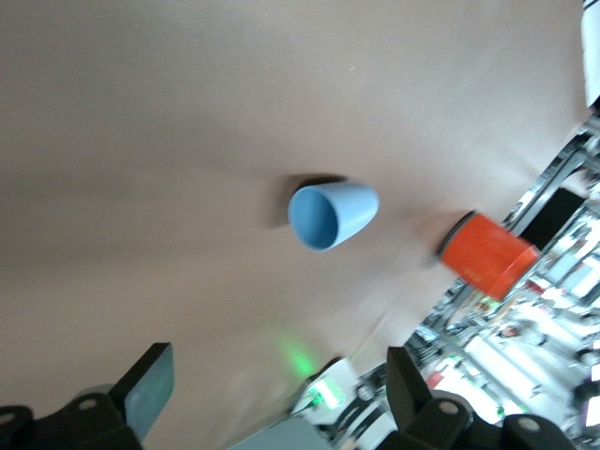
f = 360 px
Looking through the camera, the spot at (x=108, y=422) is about 3.9 in away.
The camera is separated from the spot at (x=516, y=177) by 44.8 in.
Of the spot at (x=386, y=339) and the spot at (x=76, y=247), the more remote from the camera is the spot at (x=386, y=339).
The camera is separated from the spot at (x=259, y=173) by 15.2 in.
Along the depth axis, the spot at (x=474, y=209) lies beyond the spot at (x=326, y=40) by 27.9 in.
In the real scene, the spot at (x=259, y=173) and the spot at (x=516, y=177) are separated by 41.2 in, point to point.
